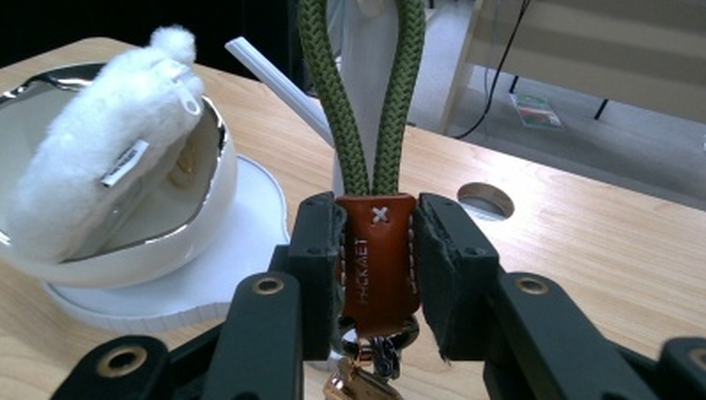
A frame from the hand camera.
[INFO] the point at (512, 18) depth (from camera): 4.0 feet
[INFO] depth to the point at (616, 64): 4.0 feet
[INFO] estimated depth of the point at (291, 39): 4.6 feet
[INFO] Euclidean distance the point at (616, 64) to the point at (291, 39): 3.6 feet
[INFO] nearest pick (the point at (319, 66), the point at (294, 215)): The point at (319, 66)
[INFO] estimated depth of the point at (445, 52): 7.6 feet
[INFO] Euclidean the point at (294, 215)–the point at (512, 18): 4.0 feet
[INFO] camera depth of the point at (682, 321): 0.9 feet
